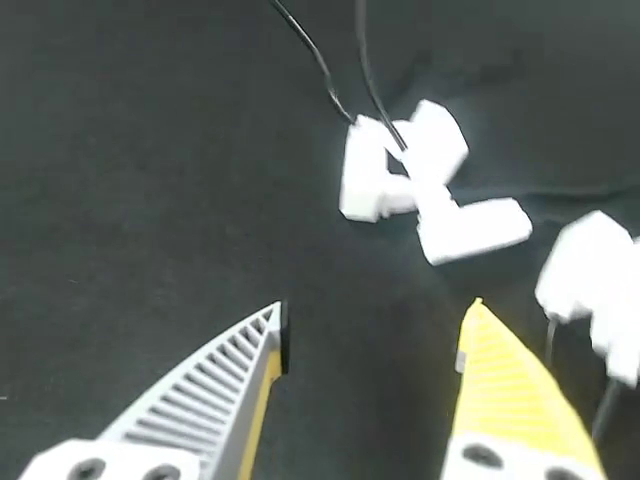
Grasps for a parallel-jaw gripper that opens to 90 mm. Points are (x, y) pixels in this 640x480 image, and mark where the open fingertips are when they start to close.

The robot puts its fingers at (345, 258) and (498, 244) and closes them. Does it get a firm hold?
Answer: No

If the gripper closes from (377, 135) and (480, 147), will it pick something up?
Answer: No

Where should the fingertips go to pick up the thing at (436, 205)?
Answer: [[326, 190], [469, 172]]

